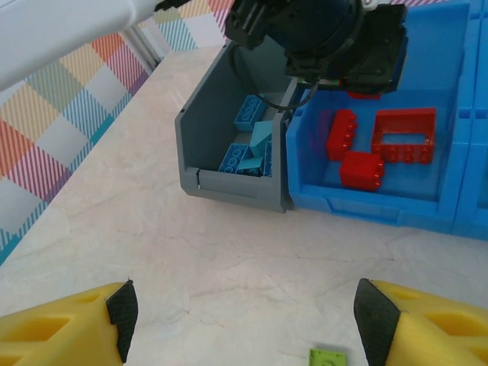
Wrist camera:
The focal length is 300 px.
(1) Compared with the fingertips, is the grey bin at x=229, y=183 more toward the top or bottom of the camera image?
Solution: top
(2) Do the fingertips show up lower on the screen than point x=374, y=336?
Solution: no
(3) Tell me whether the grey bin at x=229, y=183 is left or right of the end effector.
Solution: left
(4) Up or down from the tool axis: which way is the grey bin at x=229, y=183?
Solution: down
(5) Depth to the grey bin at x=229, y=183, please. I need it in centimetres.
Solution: around 36.9 centimeters
